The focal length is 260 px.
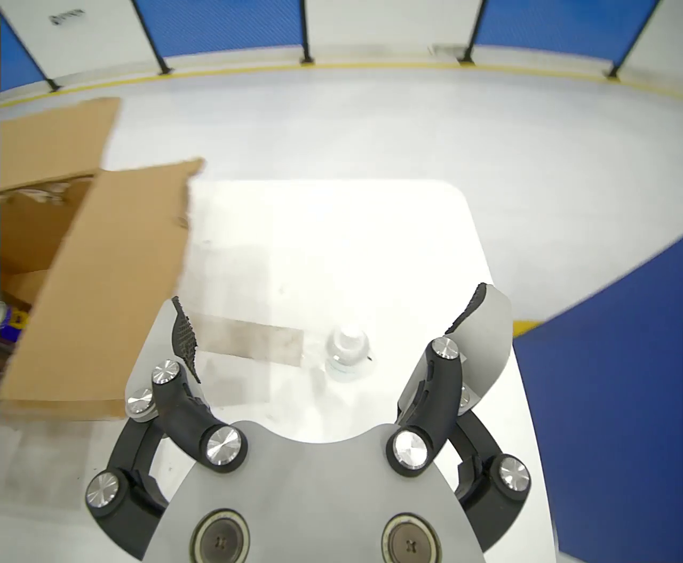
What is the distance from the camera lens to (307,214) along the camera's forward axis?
43.1 centimetres

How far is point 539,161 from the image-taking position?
1507 mm

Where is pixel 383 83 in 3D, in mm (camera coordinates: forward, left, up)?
(2048, -412, 1593)

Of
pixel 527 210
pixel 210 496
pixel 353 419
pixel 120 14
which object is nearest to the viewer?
pixel 210 496

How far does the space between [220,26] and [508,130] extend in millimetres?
2530

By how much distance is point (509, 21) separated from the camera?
1929 millimetres

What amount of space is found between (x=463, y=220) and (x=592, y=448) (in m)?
0.653

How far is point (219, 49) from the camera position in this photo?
7.371ft

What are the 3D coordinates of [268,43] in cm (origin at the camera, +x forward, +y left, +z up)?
(220.7, 59.5, 212.0)

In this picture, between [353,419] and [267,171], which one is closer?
[353,419]

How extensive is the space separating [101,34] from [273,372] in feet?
11.896

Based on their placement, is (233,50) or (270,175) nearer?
(270,175)

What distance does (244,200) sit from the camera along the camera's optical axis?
1.487 feet

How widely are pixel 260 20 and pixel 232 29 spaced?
262 mm

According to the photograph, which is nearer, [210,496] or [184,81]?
[210,496]

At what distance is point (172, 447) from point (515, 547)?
14.16 inches

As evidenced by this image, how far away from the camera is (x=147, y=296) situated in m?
0.191

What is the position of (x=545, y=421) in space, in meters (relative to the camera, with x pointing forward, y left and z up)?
(0.720, -0.627, -0.430)

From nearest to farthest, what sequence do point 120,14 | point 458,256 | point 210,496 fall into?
1. point 210,496
2. point 458,256
3. point 120,14

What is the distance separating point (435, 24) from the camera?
205.3cm

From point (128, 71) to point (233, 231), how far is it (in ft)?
11.080

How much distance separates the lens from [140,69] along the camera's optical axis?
2.369m

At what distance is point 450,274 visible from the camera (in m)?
0.362
